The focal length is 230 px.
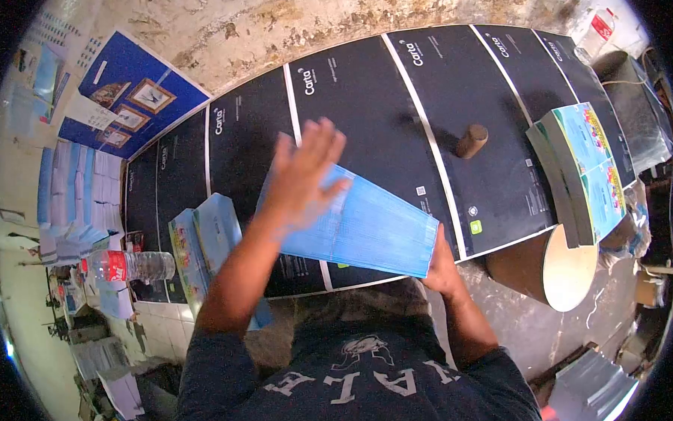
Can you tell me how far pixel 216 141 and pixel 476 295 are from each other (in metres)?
1.40

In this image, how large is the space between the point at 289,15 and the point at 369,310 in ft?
2.34

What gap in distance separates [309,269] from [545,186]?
0.58 m

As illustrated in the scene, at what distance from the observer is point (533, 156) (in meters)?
0.38

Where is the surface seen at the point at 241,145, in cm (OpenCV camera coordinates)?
(-24.8, -17.0, 55.1)

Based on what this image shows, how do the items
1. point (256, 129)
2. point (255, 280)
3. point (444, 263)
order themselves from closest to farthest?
1. point (255, 280)
2. point (444, 263)
3. point (256, 129)

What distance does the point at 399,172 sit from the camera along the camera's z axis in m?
0.46

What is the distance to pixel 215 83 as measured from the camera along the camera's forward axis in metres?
0.56

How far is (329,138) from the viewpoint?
1.046ft

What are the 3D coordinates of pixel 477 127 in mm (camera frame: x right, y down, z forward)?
(242, -141, 325)

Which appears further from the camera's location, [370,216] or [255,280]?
[370,216]

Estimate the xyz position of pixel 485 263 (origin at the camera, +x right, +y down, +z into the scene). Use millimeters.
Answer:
(812, 290, 1049)

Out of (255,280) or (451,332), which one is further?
(451,332)

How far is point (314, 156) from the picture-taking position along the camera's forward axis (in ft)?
1.04

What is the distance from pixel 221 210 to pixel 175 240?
0.20 metres

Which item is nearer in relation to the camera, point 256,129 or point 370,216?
point 370,216

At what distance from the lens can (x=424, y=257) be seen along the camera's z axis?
0.33m

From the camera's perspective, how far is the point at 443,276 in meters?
0.35

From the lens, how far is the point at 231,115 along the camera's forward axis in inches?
22.47

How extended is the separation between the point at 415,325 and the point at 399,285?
0.337ft

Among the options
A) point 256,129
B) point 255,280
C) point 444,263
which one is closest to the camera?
point 255,280

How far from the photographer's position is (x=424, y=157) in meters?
0.45

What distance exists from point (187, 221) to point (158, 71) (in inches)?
17.17
